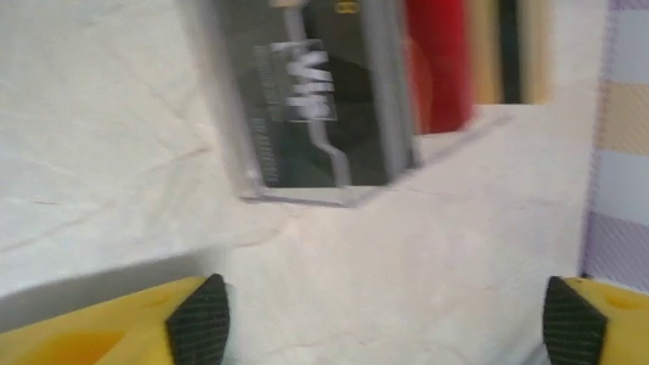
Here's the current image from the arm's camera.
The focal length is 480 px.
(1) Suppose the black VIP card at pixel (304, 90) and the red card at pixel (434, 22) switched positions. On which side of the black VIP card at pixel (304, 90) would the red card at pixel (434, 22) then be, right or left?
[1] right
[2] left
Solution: 2
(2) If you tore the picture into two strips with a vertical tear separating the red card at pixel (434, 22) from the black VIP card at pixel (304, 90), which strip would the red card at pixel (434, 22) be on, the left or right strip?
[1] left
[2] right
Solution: 2
